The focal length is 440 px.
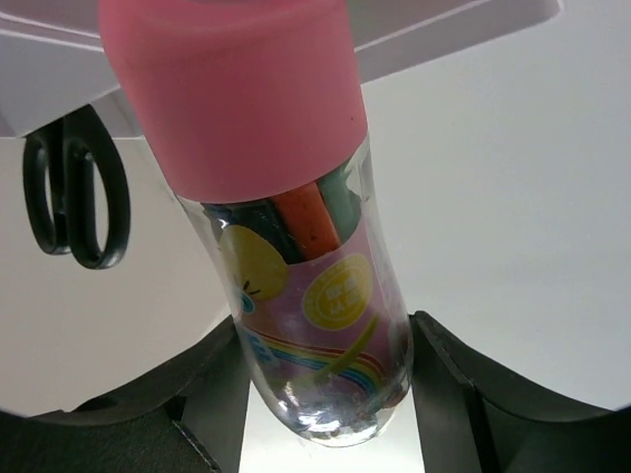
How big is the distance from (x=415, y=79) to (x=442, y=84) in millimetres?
36

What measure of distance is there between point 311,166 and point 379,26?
3.58 inches

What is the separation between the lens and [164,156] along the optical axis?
0.083 meters

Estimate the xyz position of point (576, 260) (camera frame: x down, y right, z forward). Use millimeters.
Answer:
(33, 364, 587)

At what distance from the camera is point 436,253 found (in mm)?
676

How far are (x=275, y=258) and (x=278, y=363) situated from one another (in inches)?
1.18

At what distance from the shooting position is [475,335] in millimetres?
716

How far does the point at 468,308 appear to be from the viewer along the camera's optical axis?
0.696 meters

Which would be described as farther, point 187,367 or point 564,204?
point 564,204

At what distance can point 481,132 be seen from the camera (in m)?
0.576

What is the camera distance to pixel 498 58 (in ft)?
1.705

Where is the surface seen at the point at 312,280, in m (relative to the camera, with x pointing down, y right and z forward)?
(0.009, 0.000, 0.092)

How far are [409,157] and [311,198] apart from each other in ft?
1.886

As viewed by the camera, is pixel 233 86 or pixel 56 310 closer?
pixel 233 86

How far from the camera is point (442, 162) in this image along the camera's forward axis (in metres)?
0.616

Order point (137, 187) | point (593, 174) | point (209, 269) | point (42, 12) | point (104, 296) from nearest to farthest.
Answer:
point (42, 12), point (593, 174), point (104, 296), point (137, 187), point (209, 269)

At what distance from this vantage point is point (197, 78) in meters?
0.071

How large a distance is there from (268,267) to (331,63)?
1.62 inches

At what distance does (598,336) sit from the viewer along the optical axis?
24.73 inches

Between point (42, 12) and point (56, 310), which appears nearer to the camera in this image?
point (42, 12)

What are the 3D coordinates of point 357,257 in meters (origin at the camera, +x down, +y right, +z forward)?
(0.005, 0.009, 0.096)

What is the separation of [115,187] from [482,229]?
1.840ft

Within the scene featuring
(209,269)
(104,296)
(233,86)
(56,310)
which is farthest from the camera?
(209,269)
